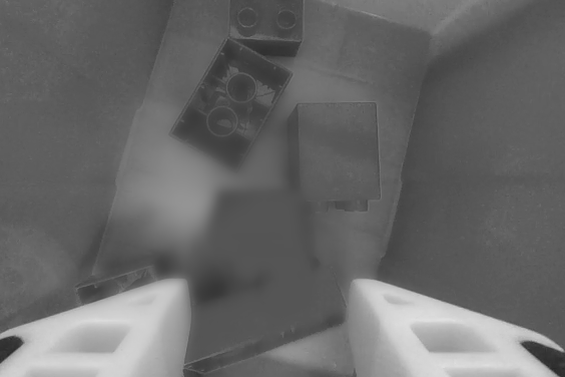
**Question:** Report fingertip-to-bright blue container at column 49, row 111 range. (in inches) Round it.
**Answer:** 3 inches

